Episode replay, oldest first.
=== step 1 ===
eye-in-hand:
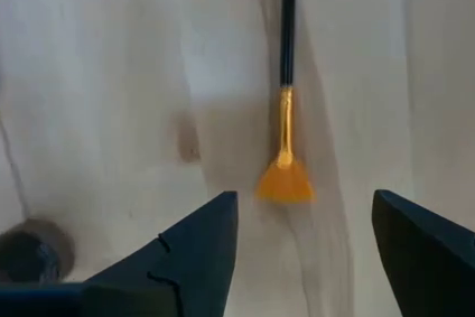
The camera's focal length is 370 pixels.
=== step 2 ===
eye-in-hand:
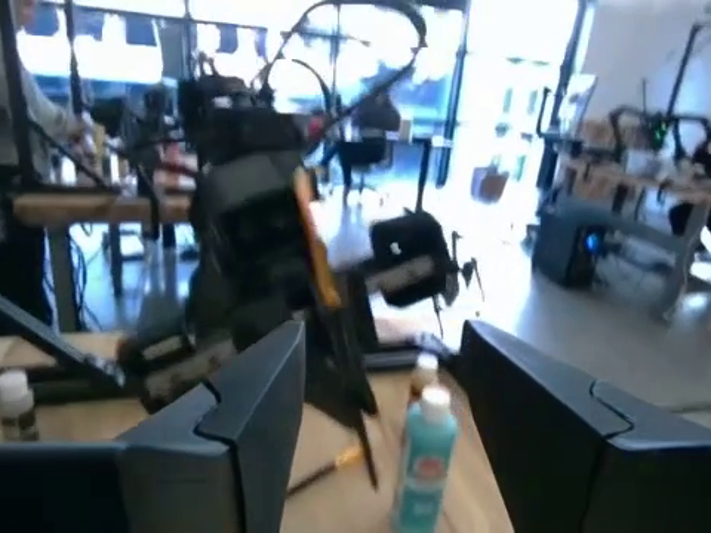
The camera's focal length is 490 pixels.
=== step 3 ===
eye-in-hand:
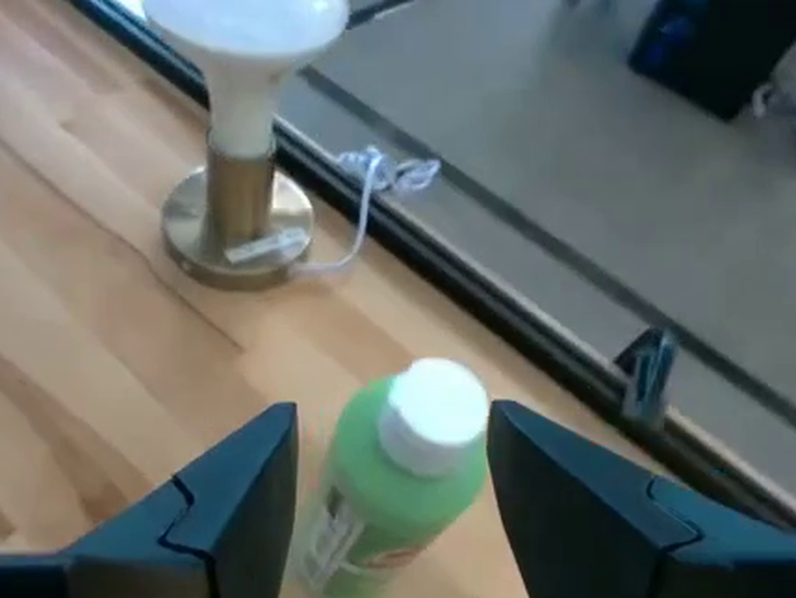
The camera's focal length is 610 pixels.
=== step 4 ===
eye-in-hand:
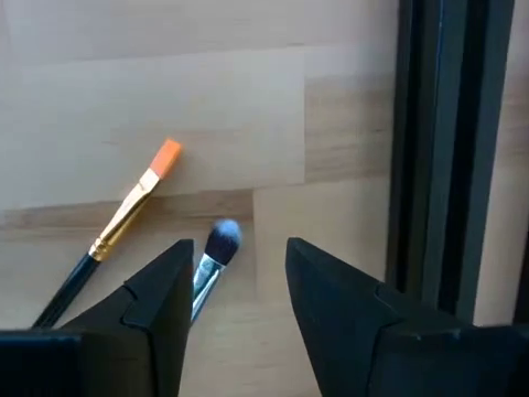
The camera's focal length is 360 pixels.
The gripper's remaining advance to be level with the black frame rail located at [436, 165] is 0.3 in.
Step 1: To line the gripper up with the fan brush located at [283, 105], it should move 0.3 in to the left and 0.8 in up.
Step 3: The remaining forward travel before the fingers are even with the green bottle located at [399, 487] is 2.1 in.
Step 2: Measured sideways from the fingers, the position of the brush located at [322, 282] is 1.0 in to the left.
